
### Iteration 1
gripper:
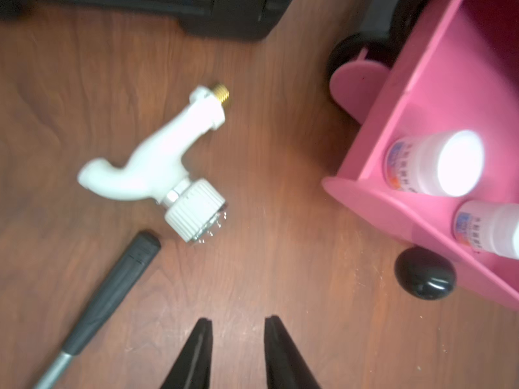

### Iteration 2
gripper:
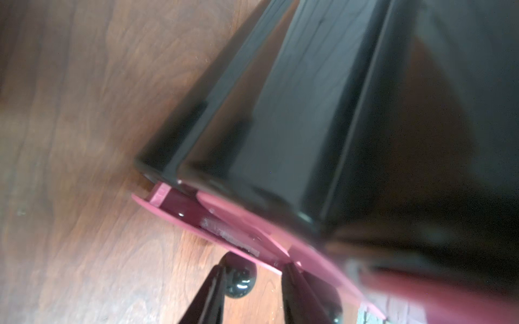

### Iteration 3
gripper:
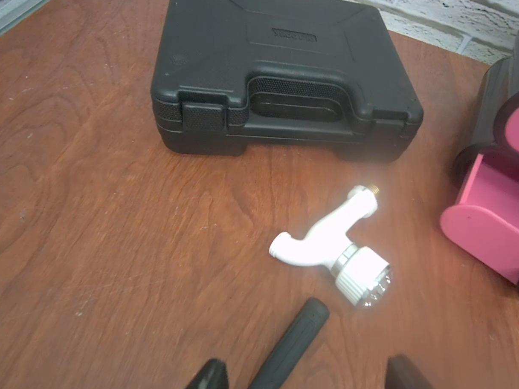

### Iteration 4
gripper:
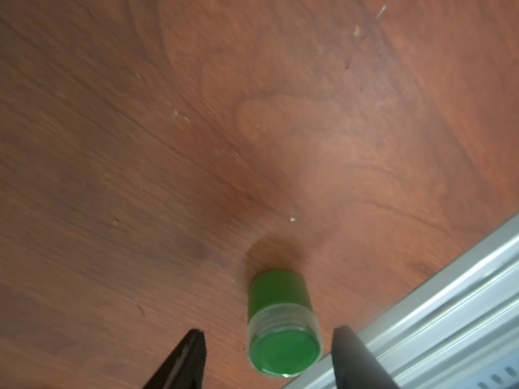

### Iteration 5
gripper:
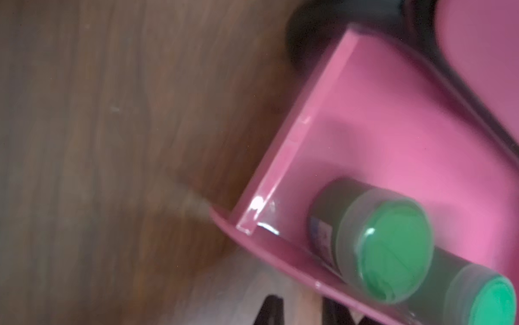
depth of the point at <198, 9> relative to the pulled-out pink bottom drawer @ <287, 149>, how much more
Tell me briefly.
By about 22 mm.
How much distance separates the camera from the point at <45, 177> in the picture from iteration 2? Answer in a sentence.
I'd estimate 88 mm.
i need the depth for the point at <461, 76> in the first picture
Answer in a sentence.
It's 178 mm away.
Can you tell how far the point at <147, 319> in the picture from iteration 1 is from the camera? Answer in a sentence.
I'd estimate 152 mm.
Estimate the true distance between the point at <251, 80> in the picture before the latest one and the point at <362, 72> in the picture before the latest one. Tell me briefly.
~41 mm
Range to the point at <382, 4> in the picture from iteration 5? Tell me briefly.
About 67 mm from the camera.
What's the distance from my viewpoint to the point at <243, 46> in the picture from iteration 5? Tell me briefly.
Somewhere near 114 mm.
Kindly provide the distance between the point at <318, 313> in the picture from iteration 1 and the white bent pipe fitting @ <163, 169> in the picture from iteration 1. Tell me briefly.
Looks like 187 mm.
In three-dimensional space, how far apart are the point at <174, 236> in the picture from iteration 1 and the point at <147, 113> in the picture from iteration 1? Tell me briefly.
~87 mm
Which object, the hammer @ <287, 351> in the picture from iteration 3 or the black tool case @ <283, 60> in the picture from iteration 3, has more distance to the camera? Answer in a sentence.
The farther one is the black tool case.
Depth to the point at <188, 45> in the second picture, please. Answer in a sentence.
The point at <188, 45> in the second picture sits about 132 mm away.
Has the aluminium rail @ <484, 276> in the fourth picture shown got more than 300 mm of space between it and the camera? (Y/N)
N.
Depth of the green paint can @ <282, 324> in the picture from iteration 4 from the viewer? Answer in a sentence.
I'd say 98 mm.
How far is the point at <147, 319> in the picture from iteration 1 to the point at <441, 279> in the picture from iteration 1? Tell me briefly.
Looks like 192 mm.
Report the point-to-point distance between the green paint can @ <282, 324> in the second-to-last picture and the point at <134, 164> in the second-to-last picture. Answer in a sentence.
It's about 88 mm.
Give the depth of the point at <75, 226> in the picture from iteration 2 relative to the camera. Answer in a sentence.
I'd estimate 97 mm.
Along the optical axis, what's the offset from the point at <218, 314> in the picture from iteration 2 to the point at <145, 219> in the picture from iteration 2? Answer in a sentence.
The gap is 45 mm.
